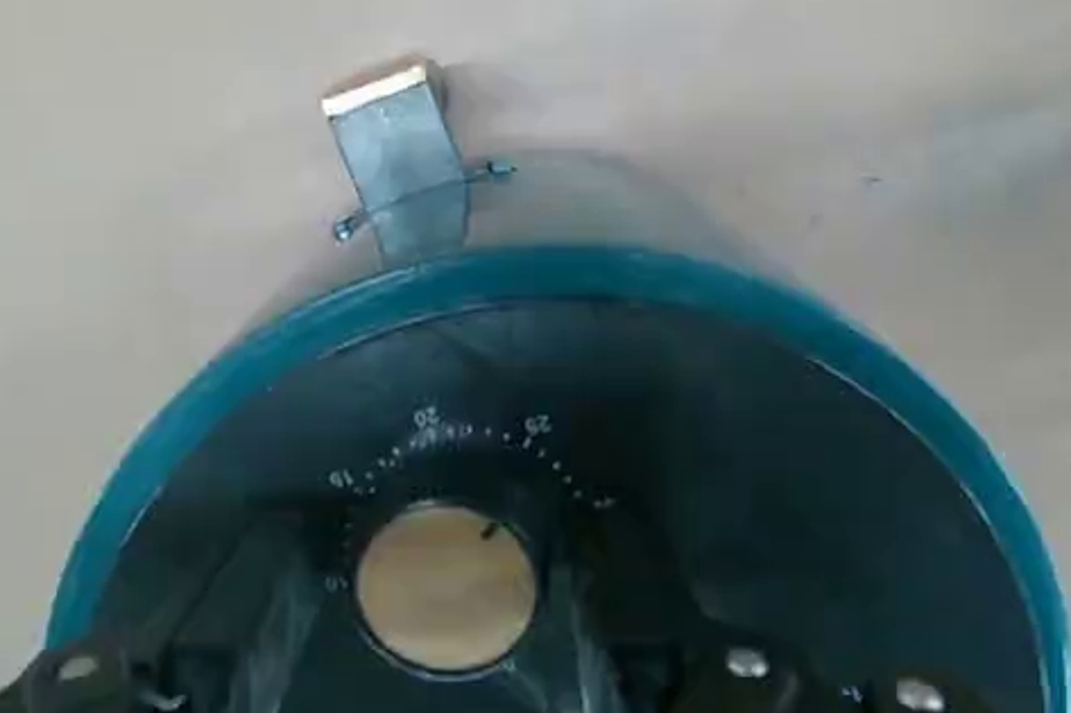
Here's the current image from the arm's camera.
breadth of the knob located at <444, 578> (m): 0.030
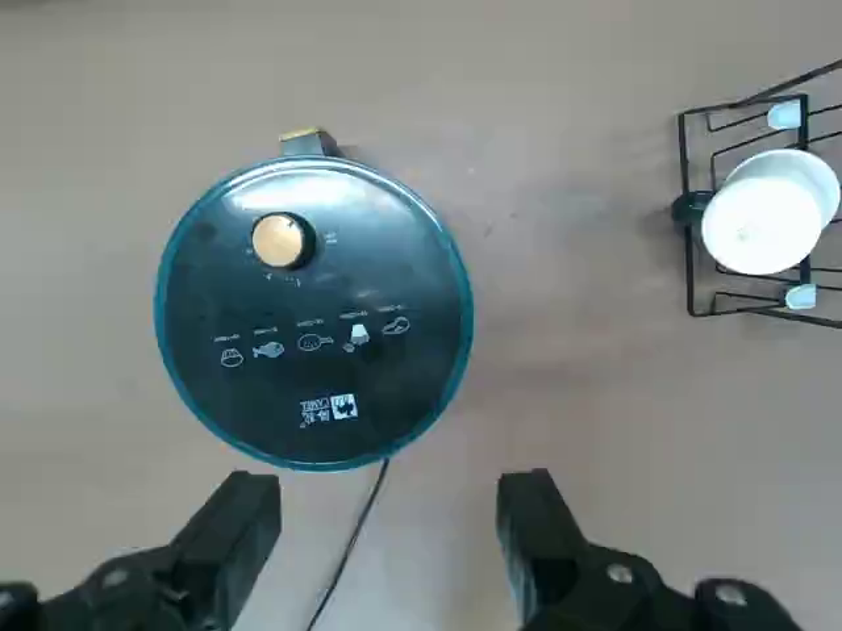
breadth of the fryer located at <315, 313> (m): 0.209
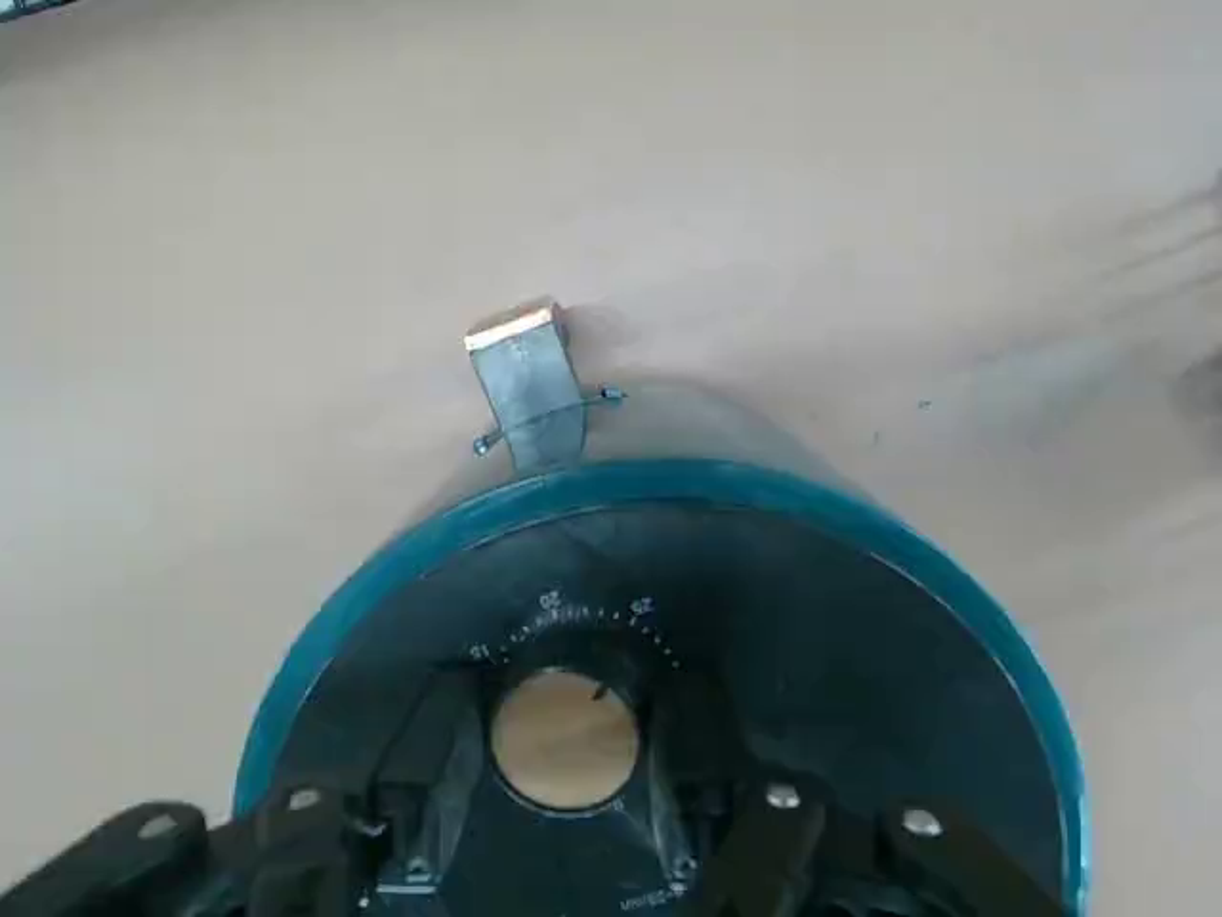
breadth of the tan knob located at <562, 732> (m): 0.030
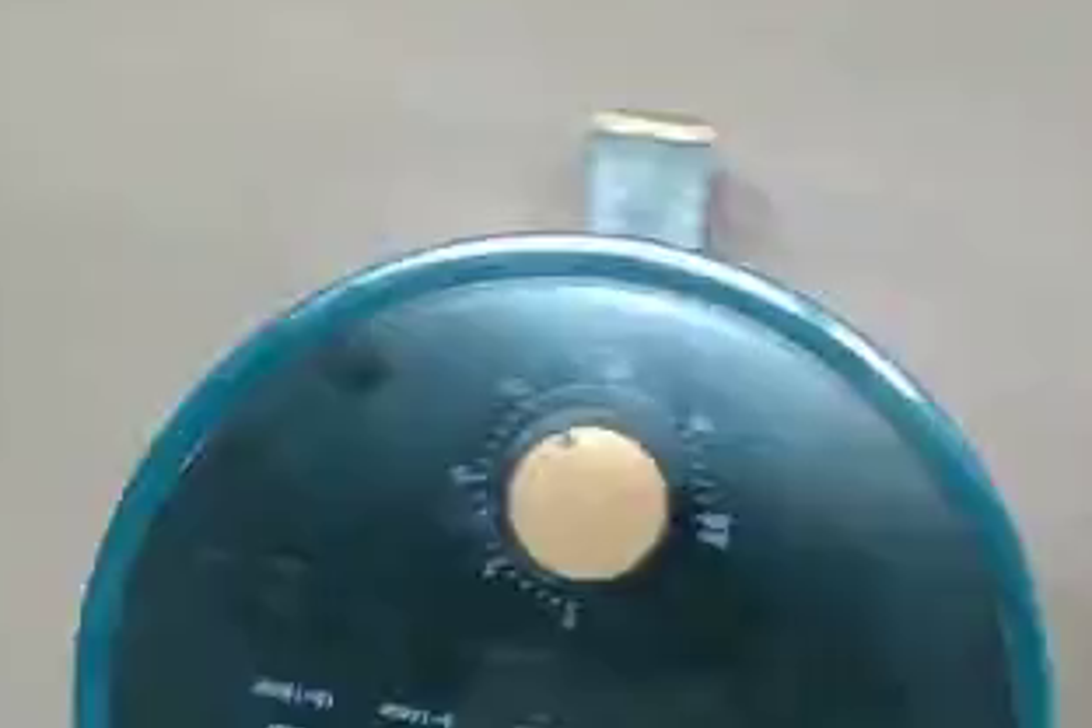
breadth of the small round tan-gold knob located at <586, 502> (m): 0.031
